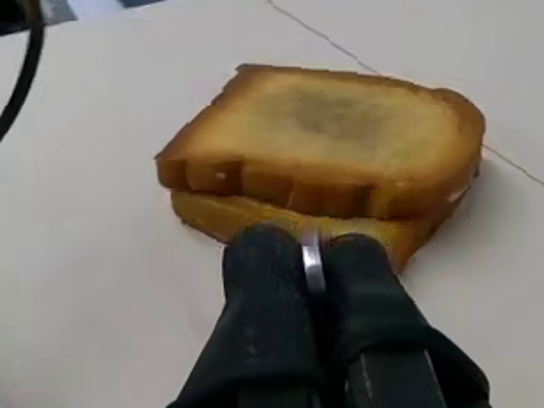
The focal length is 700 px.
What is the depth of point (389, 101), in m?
0.34
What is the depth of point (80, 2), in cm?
113.1
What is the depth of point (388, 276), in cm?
8.4
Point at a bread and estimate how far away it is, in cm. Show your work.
Position in the image: (312, 143)
Endpoints: (183, 127), (477, 160)
Size in pixels = √((477 − 183)² + (160 − 127)²) = 296 px
Actual size ≈ 13.6 cm
Distance from the camera = focal length × actual size ÷ size in pixels = 700 × 13.6 ÷ 296 = 32.2 cm
